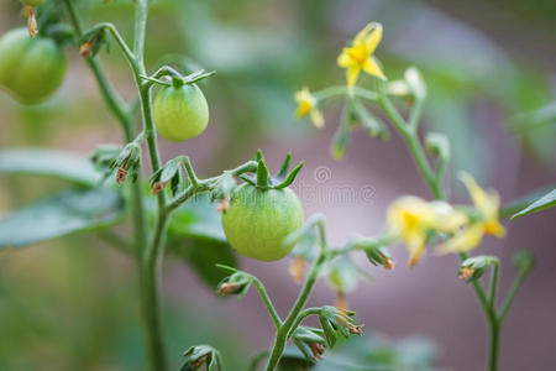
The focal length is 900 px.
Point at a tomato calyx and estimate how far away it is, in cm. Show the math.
Pixel: (277, 177)
Opposite edges: (241, 178), (302, 167)
Apparent size = sqrt((302 - 241)**2 + (178 - 167)**2) = 62 px
True size ~ 1.8 cm
Depth = focal length * true size / apparent size = 900 * 1.8 / 62 = 26.1 cm
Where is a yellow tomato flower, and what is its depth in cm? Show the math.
Pixel: (480, 225)
Opposite edges: (463, 251), (487, 192)
Apparent size = sqrt((487 - 463)**2 + (251 - 192)**2) = 64 px
True size ~ 1.9 cm
Depth = focal length * true size / apparent size = 900 * 1.9 / 64 = 26.7 cm
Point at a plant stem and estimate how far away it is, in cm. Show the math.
Pixel: (413, 145)
Opposite edges: (383, 95), (442, 198)
Apparent size = sqrt((442 - 383)**2 + (198 - 95)**2) = 119 px
True size ~ 4.2 cm
Depth = focal length * true size / apparent size = 900 * 4.2 / 119 = 31.8 cm
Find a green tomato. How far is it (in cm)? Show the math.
Pixel: (262, 221)
Opposite edges: (226, 236), (300, 205)
Apparent size = sqrt((300 - 226)**2 + (236 - 205)**2) = 80 px
True size ~ 2.3 cm
Depth = focal length * true size / apparent size = 900 * 2.3 / 80 = 25.9 cm
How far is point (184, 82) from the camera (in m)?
0.259
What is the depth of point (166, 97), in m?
0.260
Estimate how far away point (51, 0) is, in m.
0.312
